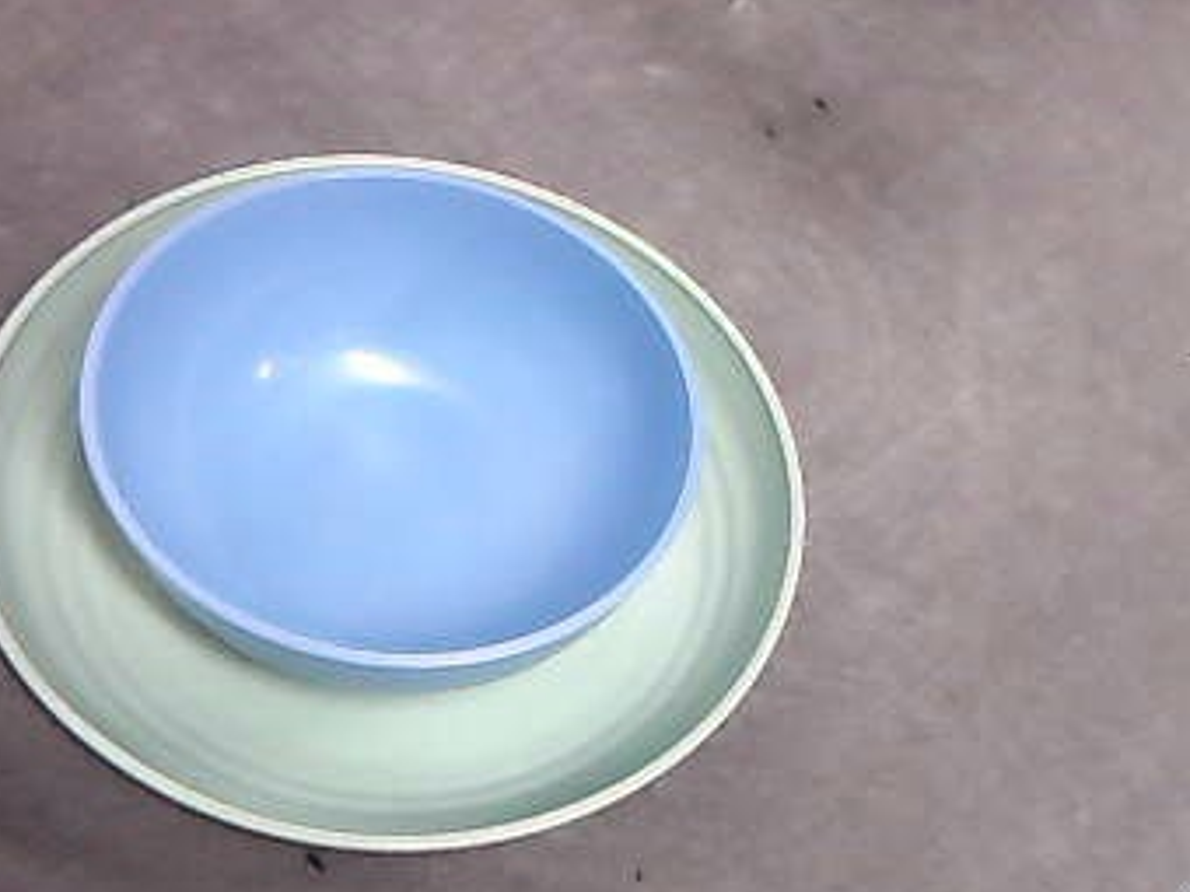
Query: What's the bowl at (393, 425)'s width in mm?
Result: 140 millimeters.
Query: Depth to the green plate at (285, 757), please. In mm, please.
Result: 362 millimeters.
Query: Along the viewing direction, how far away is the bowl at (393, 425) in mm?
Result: 411 millimeters.
